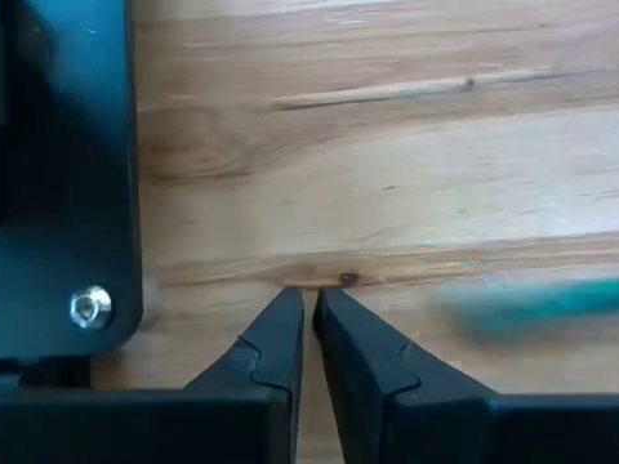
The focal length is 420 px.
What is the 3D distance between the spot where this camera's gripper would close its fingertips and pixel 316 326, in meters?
0.013

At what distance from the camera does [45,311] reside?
0.083 metres

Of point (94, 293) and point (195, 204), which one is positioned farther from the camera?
point (195, 204)

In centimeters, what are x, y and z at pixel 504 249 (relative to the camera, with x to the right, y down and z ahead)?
(4.5, 0.4, 10.1)

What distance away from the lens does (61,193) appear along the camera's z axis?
0.085 m

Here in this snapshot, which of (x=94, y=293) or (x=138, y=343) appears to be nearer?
(x=94, y=293)

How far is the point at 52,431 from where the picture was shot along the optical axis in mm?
33

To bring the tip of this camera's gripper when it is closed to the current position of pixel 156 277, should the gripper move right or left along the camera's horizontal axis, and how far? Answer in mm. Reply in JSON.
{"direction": "left", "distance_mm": 41}

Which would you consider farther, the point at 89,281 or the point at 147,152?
the point at 147,152

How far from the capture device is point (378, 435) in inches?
2.41

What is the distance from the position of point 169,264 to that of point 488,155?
0.272ft

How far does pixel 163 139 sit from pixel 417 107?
65mm

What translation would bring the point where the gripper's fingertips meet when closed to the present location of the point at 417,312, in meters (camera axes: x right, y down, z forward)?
(0.023, -0.001, -0.009)

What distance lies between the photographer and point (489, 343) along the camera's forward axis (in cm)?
10.0

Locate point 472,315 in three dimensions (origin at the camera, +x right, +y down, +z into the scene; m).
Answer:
(0.038, 0.019, 0.100)

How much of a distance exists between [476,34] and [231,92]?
0.062 m

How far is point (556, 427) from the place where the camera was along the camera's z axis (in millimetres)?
37

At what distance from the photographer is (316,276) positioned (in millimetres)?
103

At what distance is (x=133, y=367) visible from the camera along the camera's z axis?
0.104 meters

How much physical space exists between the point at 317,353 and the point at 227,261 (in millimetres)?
32

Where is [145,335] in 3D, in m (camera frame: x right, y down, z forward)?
(-0.042, 0.027, 0.104)

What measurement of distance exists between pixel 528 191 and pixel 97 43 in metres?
0.103

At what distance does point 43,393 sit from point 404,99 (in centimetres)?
9.7

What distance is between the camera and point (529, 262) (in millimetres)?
101
